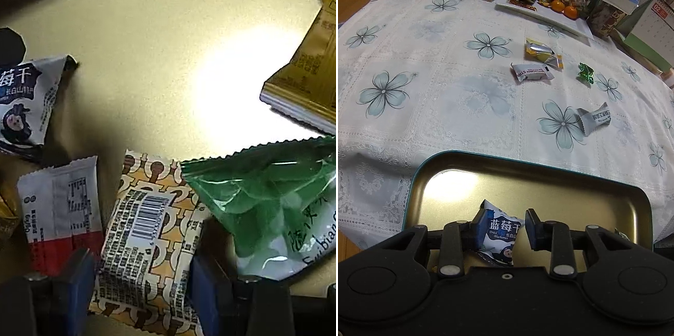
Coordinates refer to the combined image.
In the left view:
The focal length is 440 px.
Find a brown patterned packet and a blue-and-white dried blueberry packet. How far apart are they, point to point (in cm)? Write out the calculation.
Brown patterned packet: pixel (151, 244), depth: about 14.0 cm
Blue-and-white dried blueberry packet: pixel (19, 102), depth: about 21.0 cm
Difference in the image plane: about 8.4 cm
Depth difference = 21.0 - 14.0 = 7.0 cm
Straight-line distance = sqrt(difference in the image plane^2 + depth difference^2) = sqrt(8.4^2 + 7.0^2) = 10.9 cm
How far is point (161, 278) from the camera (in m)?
0.135
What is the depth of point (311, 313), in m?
0.086
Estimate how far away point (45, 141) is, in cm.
23.2
